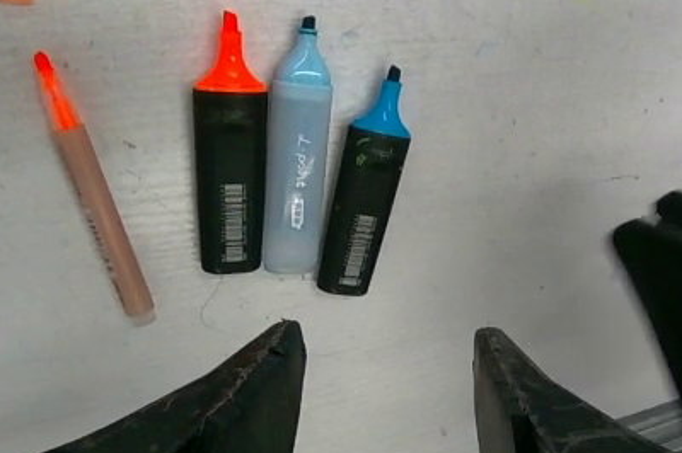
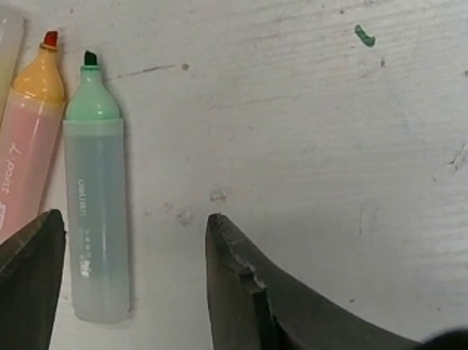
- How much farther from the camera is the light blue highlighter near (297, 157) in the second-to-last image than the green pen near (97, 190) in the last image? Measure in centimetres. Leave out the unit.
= 3.9
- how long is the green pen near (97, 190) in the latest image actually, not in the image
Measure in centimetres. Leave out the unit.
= 10.8
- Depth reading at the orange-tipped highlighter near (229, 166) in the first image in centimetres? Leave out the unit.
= 25.3
